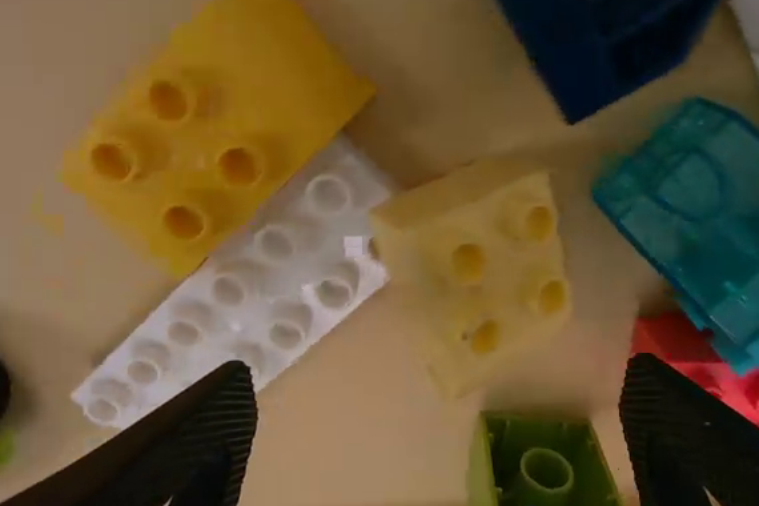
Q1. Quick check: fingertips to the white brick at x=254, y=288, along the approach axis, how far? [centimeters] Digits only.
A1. 2.9

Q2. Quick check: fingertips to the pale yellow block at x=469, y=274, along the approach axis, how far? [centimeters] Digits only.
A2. 1.6

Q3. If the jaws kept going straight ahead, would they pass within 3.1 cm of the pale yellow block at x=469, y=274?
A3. yes

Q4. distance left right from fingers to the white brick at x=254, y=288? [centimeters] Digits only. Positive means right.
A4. -4.3

